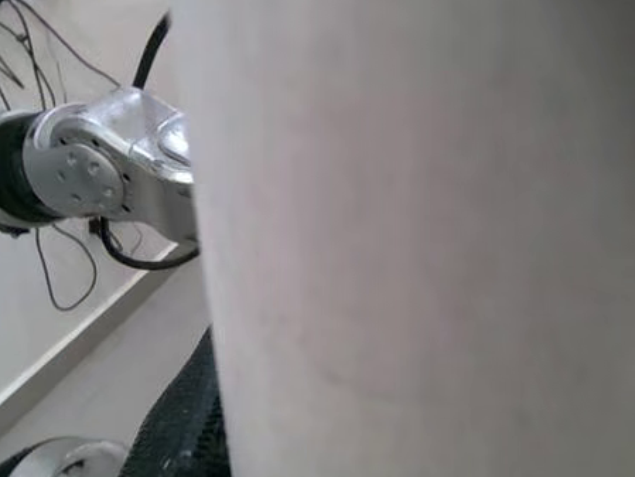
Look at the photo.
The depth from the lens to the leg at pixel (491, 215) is 4.7 centimeters.
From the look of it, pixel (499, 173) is 4.6 centimeters from the camera.
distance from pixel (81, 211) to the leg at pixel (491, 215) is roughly 29.1 centimeters
